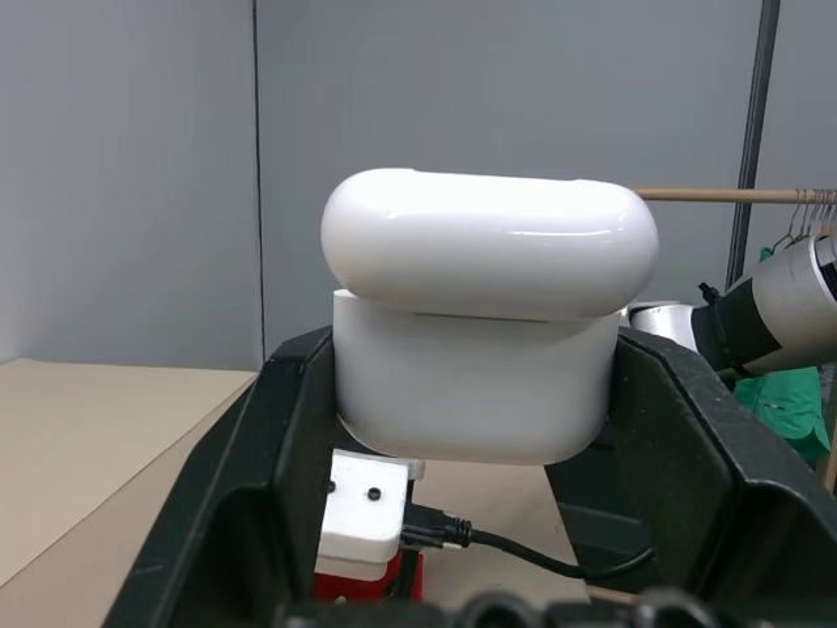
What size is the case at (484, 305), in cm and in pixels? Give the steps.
Actual size ≈ 4.9 cm
Edges: (475, 461), (492, 177)
Size in pixels = √((492 − 475)² + (461 − 177)²) = 285 px
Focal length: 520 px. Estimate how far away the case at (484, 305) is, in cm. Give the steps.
Distance = focal length × actual size ÷ size in pixels = 520 × 4.9 ÷ 285 = 8.9 cm
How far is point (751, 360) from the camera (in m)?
0.299
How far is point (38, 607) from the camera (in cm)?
30.2
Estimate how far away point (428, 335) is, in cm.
8.6
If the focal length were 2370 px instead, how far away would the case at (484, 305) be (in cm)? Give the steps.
Distance = focal length × actual size ÷ size in pixels = 2370 × 4.9 ÷ 285 = 40.7 cm
